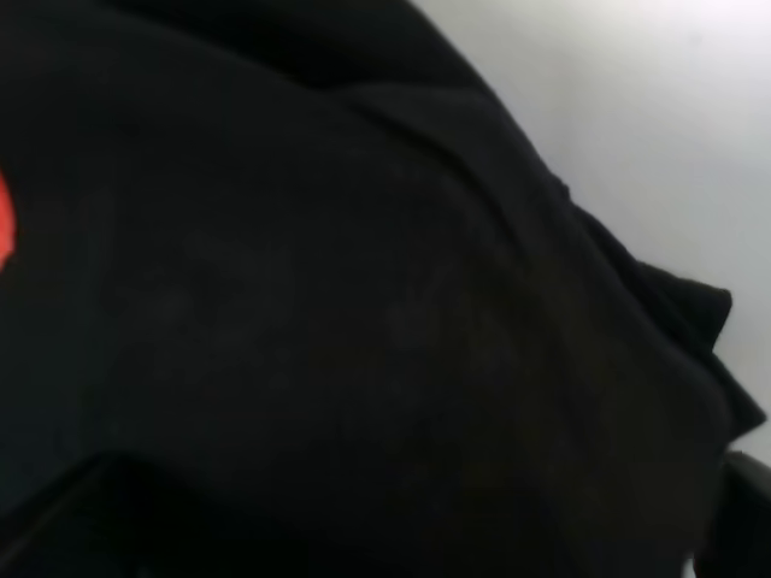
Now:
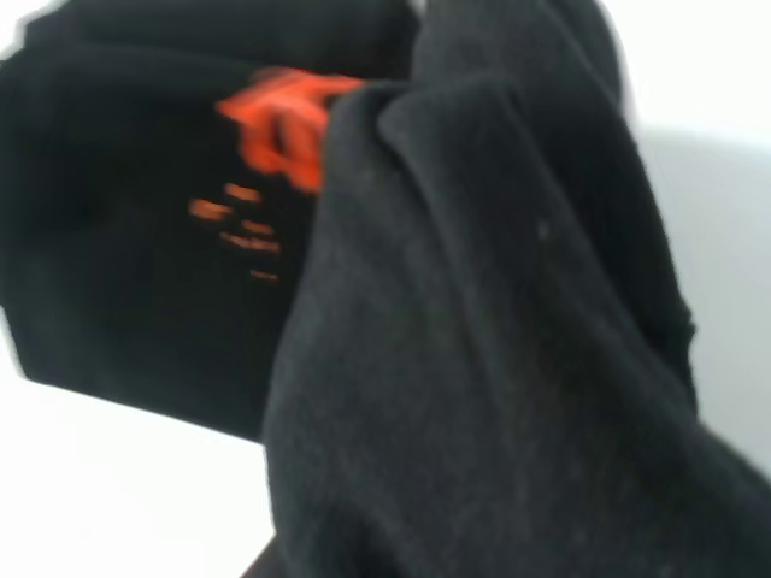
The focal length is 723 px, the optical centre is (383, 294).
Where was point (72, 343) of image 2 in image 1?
out of view
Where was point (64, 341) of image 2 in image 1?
out of view
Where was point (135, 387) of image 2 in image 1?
out of view
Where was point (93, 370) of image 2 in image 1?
out of view
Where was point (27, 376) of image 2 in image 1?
out of view
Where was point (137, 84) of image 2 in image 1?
out of view
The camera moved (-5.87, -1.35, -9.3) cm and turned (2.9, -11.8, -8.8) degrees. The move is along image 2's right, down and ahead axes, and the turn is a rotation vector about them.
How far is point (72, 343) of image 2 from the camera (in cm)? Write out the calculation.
Match in image 1: out of view, so can't triangulate
Estimated depth ≈ 31.0 cm
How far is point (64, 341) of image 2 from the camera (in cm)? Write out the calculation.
Match in image 1: out of view, so can't triangulate
Estimated depth ≈ 31.1 cm
